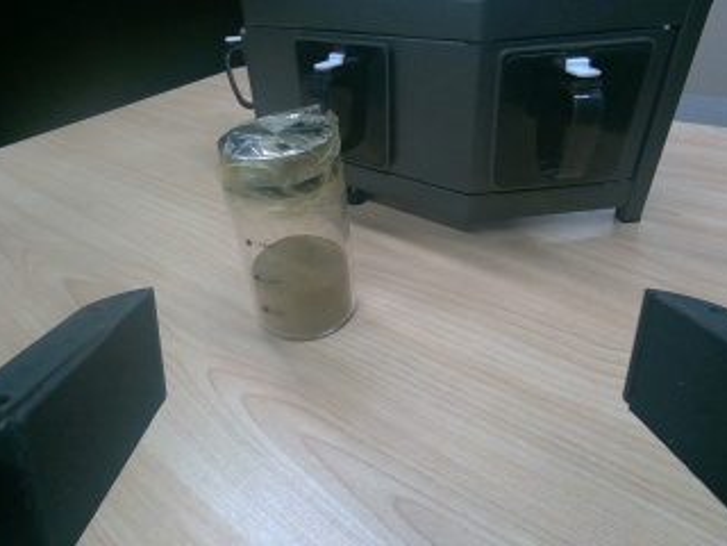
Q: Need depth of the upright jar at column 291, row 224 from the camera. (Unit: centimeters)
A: approximately 22.4 cm
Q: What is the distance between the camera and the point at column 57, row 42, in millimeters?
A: approximately 724 mm
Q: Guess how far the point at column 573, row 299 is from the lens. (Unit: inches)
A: approximately 10.7 in
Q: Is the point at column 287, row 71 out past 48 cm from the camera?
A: no
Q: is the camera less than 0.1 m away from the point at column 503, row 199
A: no
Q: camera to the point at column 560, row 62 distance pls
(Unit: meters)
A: approximately 0.262 m
